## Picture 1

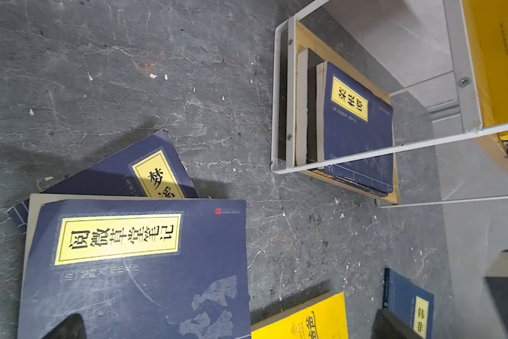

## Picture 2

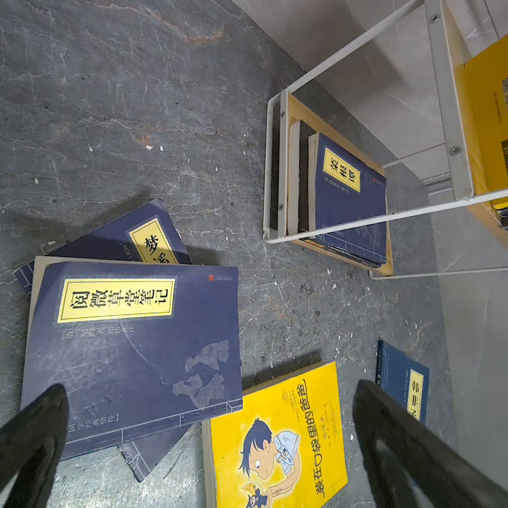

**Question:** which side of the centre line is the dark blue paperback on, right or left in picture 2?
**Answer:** left

